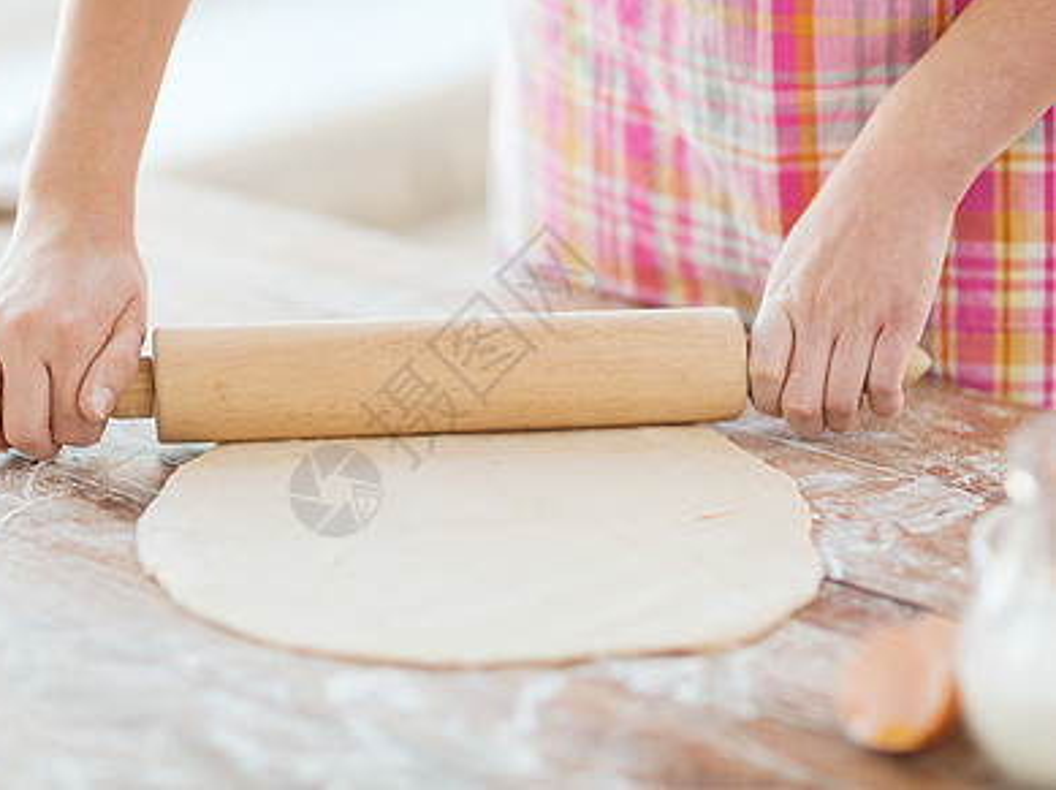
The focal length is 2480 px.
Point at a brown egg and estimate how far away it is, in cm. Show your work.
Position in the image: (902, 685)
Edges: (864, 745), (943, 617)
Size in pixels = √((943 − 864)² + (745 − 617)²) = 150 px
Physical size ≈ 5.6 cm
Depth = focal length × physical size / size in pixels = 2480 × 5.6 / 150 = 92.6 cm
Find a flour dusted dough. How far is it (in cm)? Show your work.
Position in the image: (492, 549)
Edges: (139, 555), (807, 544)
Size in pixels = √((807 − 139)² + (555 − 544)²) = 668 px
Physical size ≈ 27.9 cm
Depth = focal length × physical size / size in pixels = 2480 × 27.9 / 668 = 103.6 cm
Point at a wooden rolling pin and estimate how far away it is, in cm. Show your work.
Position in the image: (449, 375)
Edges: (123, 392), (921, 351)
Size in pixels = √((921 − 123)² + (392 − 351)²) = 799 px
Physical size ≈ 36.6 cm
Depth = focal length × physical size / size in pixels = 2480 × 36.6 / 799 = 113.6 cm
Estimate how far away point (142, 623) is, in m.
0.998
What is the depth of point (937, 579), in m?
1.028
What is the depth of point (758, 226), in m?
1.278
